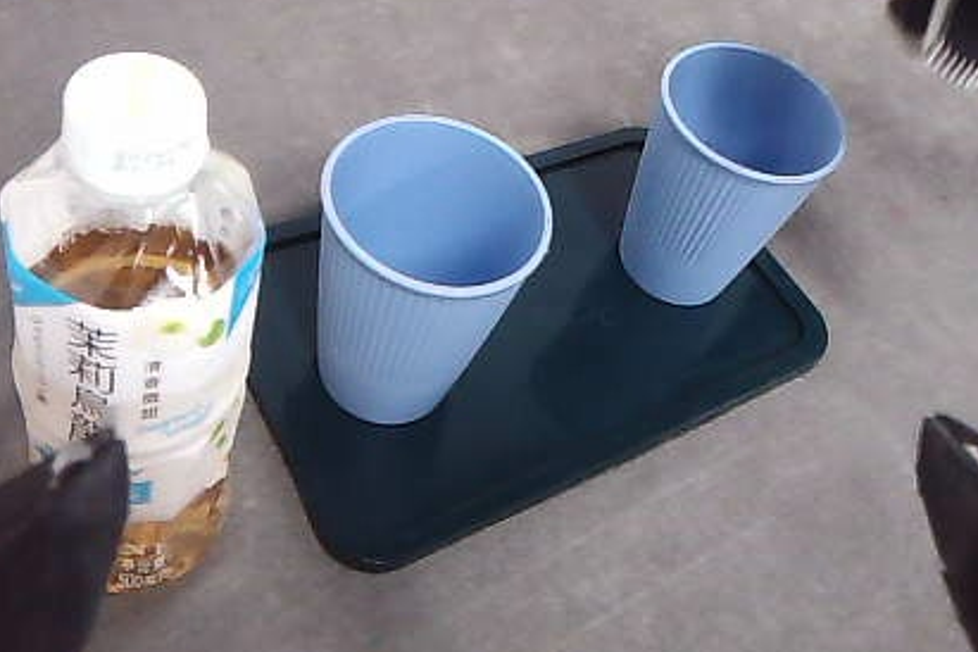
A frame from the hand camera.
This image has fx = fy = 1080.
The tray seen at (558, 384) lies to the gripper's right.
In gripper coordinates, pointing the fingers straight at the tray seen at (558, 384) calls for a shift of 13 mm to the right and 177 mm down.
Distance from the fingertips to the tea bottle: 166 mm.
